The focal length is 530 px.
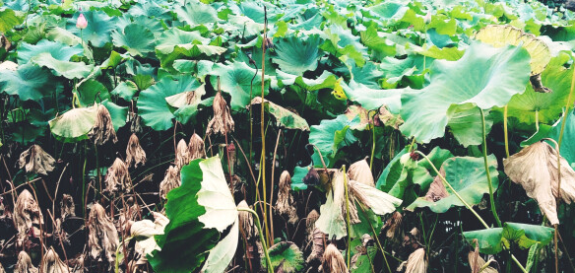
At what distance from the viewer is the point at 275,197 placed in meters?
1.58

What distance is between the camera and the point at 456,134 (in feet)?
3.49

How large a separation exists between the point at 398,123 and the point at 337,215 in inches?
13.4

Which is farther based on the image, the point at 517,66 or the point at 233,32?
the point at 233,32

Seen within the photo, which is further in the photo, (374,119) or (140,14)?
(140,14)

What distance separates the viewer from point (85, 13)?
223 centimetres

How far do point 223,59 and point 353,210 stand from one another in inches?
45.5

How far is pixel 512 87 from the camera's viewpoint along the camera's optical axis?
854mm

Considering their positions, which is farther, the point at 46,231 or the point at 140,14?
the point at 140,14

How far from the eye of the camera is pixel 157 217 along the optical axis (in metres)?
1.12

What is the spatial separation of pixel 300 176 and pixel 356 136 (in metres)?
0.18

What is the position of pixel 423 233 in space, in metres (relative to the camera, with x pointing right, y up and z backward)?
(0.29, -0.21, -1.14)

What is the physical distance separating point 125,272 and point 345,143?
2.23 ft

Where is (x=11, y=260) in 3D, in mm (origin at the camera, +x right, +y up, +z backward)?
(-1125, -502, -2233)

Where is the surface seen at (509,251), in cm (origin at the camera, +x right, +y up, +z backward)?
(40, -20, -94)

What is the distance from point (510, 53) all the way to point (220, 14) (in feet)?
5.95

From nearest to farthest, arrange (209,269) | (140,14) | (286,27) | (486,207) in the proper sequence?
(209,269)
(486,207)
(286,27)
(140,14)

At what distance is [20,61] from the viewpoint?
1919 millimetres

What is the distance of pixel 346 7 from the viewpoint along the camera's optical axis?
126 inches

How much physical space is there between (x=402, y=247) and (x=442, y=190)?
22 centimetres

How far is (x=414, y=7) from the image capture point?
111 inches

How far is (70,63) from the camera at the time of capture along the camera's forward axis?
1.73 m

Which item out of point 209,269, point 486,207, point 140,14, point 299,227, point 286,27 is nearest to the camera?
point 209,269
